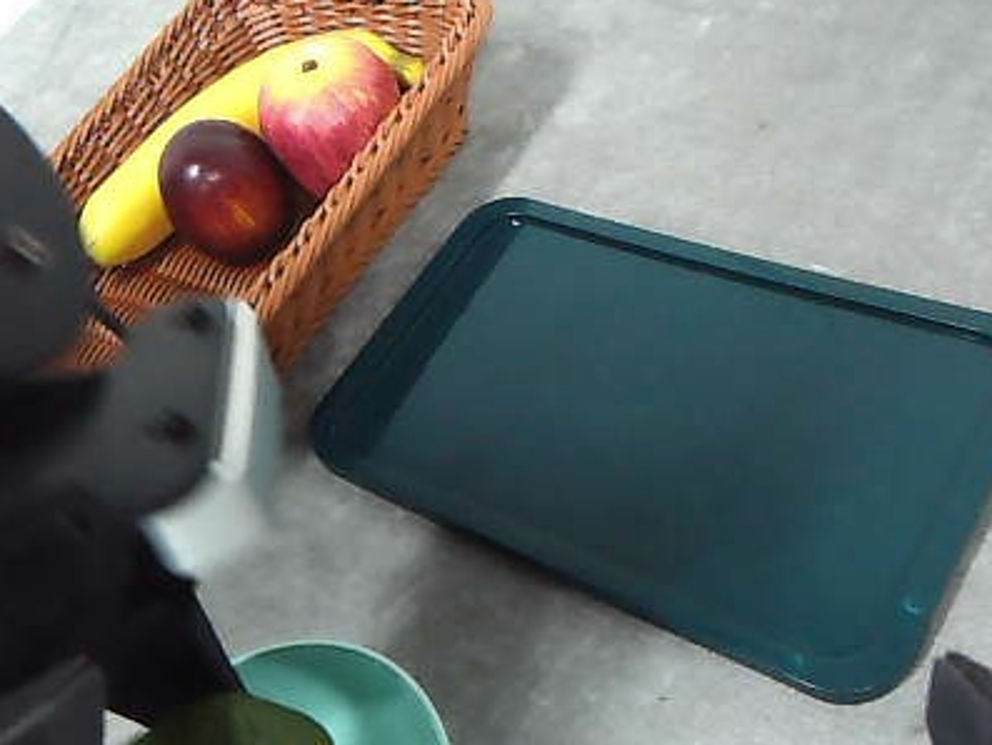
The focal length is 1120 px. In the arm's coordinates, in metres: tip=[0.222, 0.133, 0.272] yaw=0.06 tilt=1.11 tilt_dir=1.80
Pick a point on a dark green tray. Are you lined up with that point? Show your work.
Dark green tray: pixel (695, 428)
Going straight down, the gripper lands: below the image
Error right in the image ≈ -0.003 m
Error up in the image ≈ 0.226 m
Image right, in the arm's axes = (cos(yaw), sin(yaw)) = (cos(0.06), sin(0.06)) = (0.998, 0.060)
Image up, in the arm's axes = (-sin(yaw), cos(yaw)) = (-0.060, 0.998)
Move = error right * image right + error up * image up = -0.003 * (0.998, 0.060) + 0.226 * (-0.060, 0.998) = (-0.017, 0.225) m
Goal = tip + move = (0.222, 0.133) + (-0.017, 0.225) = (0.205, 0.358) m
Distance to move = sqrt((-0.017)^2 + 0.225^2) = 0.226 m
Lined up (within 0.02 m)? 0.226 >= 0.02, so no
